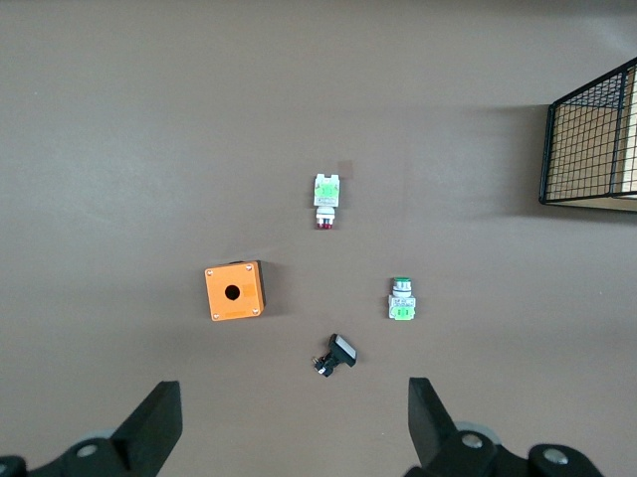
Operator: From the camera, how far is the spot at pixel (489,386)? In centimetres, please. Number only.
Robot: 62.2
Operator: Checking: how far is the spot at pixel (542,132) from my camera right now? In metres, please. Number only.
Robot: 0.602
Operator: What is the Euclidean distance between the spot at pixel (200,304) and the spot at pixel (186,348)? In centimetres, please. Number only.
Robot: 7.6
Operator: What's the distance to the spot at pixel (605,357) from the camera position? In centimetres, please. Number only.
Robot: 61.9
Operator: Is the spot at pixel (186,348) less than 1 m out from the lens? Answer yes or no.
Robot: Yes.
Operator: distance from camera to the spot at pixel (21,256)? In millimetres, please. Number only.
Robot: 615
